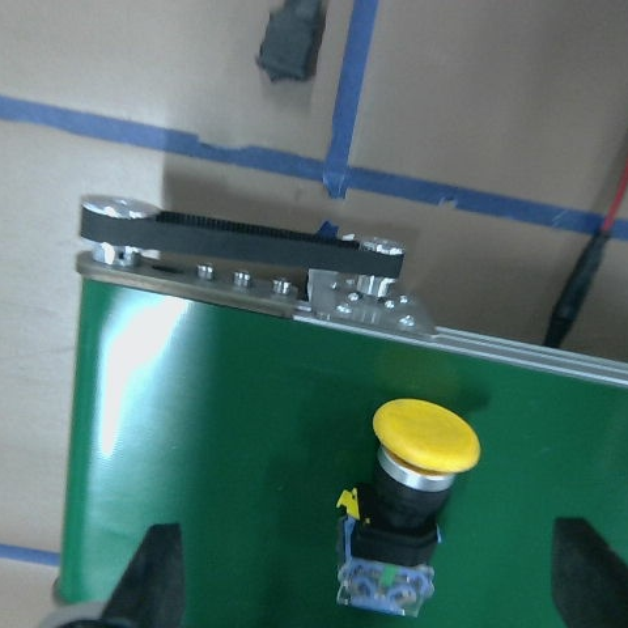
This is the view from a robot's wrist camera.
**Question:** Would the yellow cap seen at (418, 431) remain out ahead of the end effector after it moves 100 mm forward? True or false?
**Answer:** False.

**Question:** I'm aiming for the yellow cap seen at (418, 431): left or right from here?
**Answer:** right

